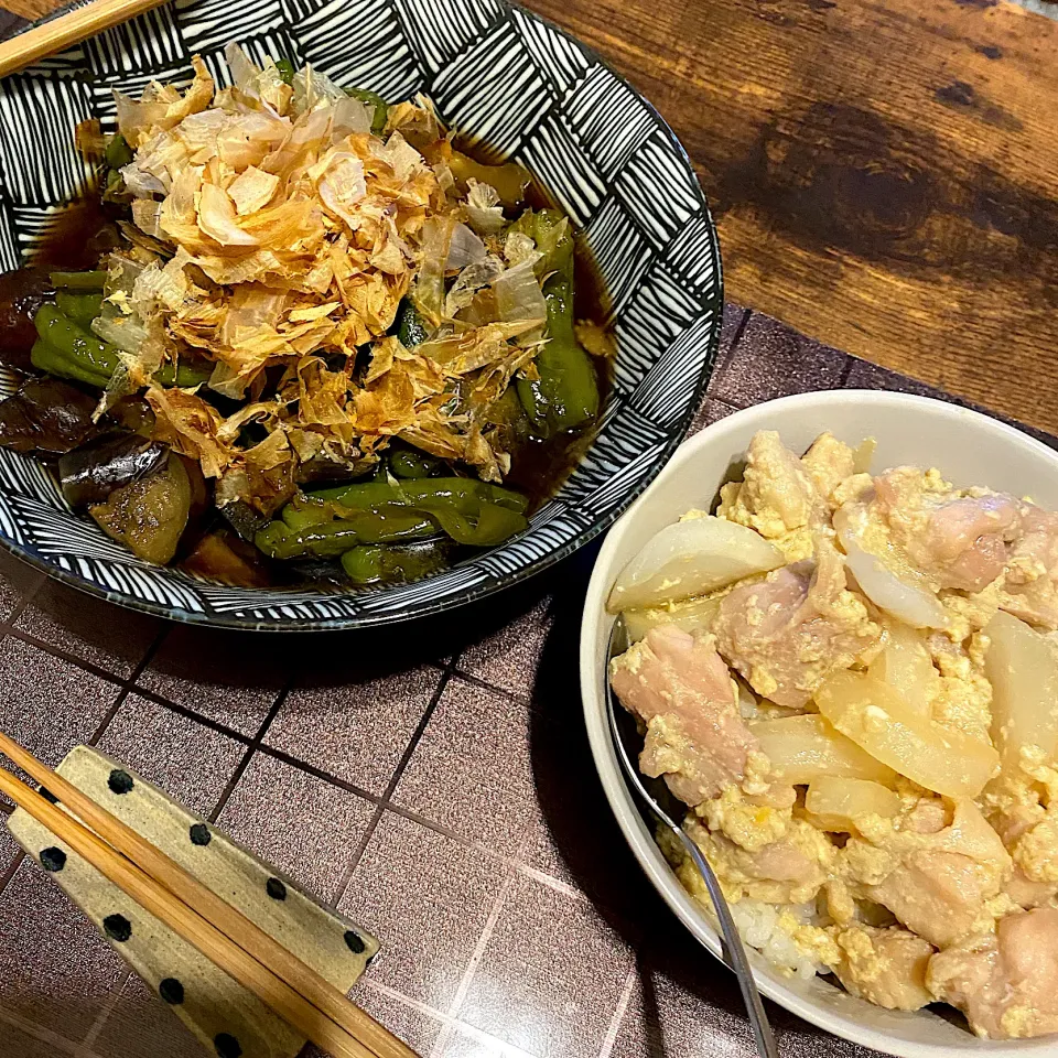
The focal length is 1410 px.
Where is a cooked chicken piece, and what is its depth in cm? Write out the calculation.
Position in the image: (684, 713)
Endpoints: (649, 632), (718, 792)
Span in pixels = √((718 - 649)² + (792 - 632)²) = 174 px
Physical span ≈ 3.9 cm
Distance from the camera = focal length · physical span / span in pixels = 1410 · 3.9 / 174 = 31.6 cm
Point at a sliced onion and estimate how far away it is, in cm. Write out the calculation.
Position in the image: (691, 563)
Endpoints: (610, 594), (766, 541)
Span in pixels = √((766 - 610)² + (594 - 541)²) = 165 px
Physical span ≈ 3.8 cm
Distance from the camera = focal length · physical span / span in pixels = 1410 · 3.8 / 165 = 32.5 cm
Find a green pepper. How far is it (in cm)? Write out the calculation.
Position in the image: (424, 499)
Endpoints: (288, 504), (524, 510)
Span in pixels = √((524 - 288)² + (510 - 504)²) = 236 px
Physical span ≈ 5.8 cm
Distance from the camera = focal length · physical span / span in pixels = 1410 · 5.8 / 236 = 34.7 cm
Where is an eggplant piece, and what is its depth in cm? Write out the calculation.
Position in the image: (108, 466)
Endpoints: (61, 484), (164, 445)
Span in pixels = √((164 - 61)² + (484 - 445)²) = 110 px
Physical span ≈ 2.7 cm
Distance from the camera = focal length · physical span / span in pixels = 1410 · 2.7 / 110 = 34.6 cm
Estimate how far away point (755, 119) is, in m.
0.42
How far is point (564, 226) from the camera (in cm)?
36.8
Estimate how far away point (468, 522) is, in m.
0.34
